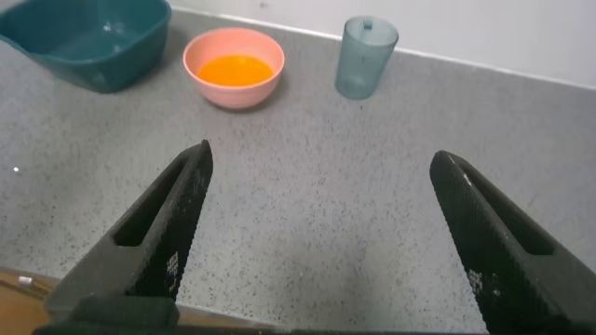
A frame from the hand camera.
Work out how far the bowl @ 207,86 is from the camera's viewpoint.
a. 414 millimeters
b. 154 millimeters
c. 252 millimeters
a

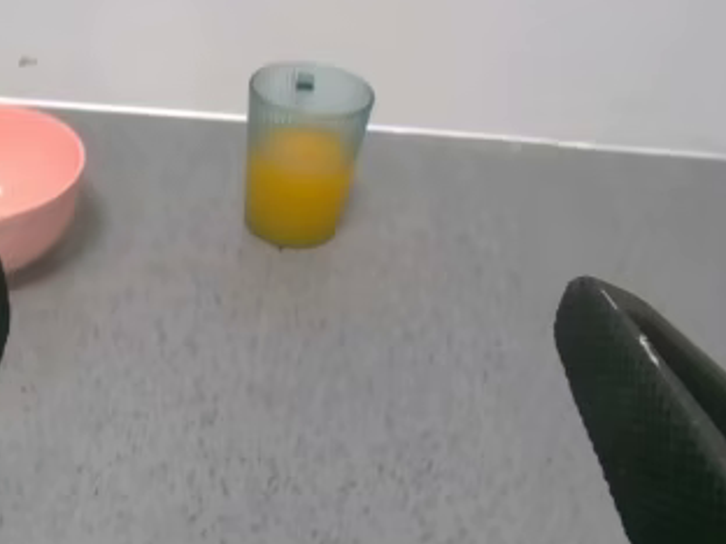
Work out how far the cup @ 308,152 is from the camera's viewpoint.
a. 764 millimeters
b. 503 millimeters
b

